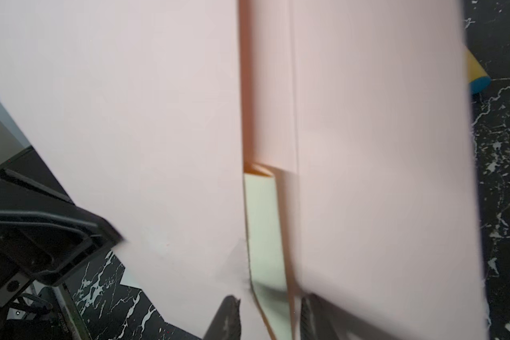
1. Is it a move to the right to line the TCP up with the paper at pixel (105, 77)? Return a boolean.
false
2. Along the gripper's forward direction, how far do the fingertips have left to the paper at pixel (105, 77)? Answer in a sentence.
For the fingertips to be even with the paper at pixel (105, 77), the arm must advance 0.9 cm.
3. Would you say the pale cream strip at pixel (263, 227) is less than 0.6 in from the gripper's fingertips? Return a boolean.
false
